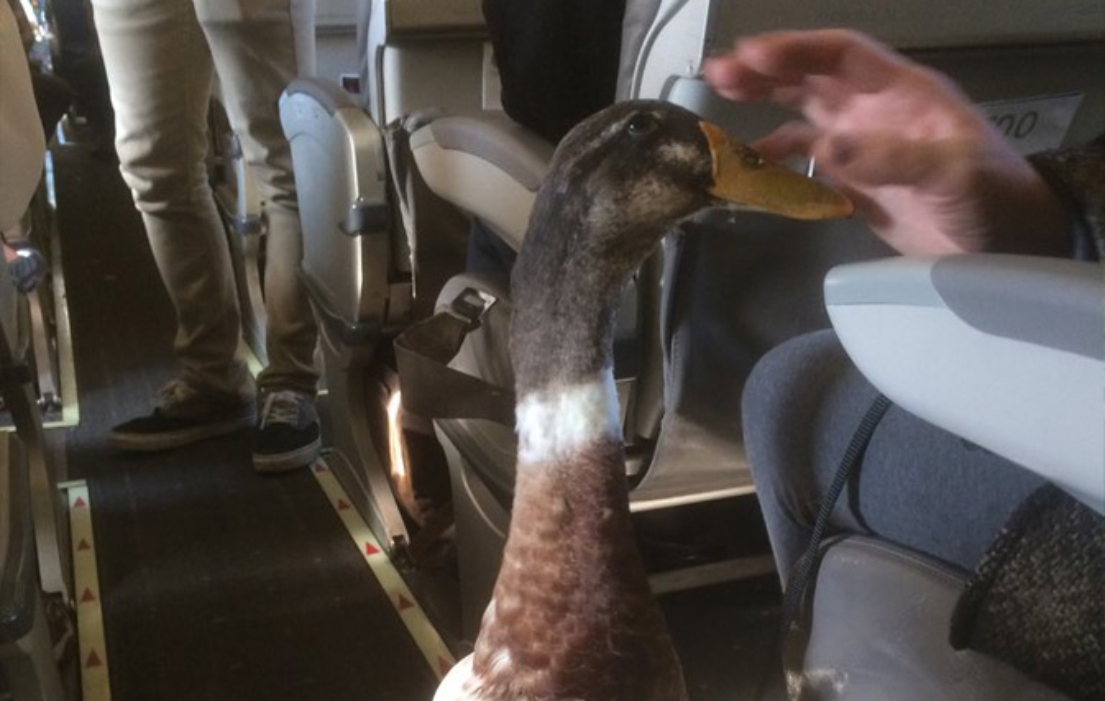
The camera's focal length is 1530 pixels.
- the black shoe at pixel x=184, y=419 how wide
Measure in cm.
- about 11 cm
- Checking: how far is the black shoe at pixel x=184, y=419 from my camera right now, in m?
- about 2.64 m
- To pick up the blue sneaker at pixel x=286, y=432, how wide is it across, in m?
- about 0.11 m
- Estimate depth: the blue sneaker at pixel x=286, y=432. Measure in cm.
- about 255 cm
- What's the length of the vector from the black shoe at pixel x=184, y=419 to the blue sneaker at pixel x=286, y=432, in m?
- about 0.21 m
